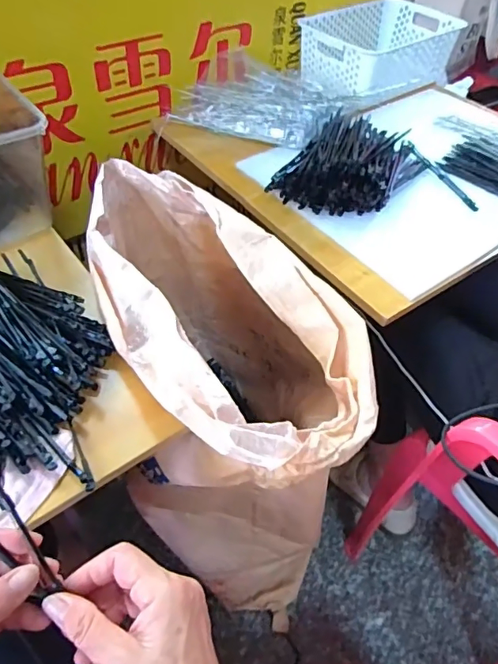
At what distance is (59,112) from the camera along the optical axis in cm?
78.0

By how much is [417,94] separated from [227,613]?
994mm

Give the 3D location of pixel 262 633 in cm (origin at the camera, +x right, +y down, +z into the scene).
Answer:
(2.1, 48.7, 79.3)

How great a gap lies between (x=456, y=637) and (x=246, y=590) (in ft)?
1.16

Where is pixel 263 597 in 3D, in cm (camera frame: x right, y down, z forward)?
(2.4, 44.0, 81.3)

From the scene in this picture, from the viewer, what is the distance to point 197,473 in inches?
19.19

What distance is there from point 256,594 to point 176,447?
1.466 feet

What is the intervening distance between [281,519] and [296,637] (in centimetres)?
28.4

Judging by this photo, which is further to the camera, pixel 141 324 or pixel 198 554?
pixel 198 554

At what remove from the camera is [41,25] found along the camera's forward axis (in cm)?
82.6

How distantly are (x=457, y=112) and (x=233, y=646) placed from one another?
1.01 meters

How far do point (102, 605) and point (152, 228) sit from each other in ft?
1.59

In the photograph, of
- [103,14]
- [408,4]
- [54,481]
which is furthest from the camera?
[408,4]

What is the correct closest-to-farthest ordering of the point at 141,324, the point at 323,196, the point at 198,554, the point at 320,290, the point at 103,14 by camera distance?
the point at 141,324 → the point at 320,290 → the point at 323,196 → the point at 198,554 → the point at 103,14

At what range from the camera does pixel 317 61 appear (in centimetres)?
93.2

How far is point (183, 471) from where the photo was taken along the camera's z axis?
503 mm

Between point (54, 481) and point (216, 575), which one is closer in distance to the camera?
point (54, 481)

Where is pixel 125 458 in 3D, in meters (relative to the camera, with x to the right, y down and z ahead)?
(-0.105, 0.108, 0.418)

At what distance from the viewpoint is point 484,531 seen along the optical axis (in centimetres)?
59.4

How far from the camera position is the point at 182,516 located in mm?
707

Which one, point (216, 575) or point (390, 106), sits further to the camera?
point (390, 106)

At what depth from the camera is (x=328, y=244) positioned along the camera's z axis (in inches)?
26.81

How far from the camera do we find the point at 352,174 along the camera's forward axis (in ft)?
2.23
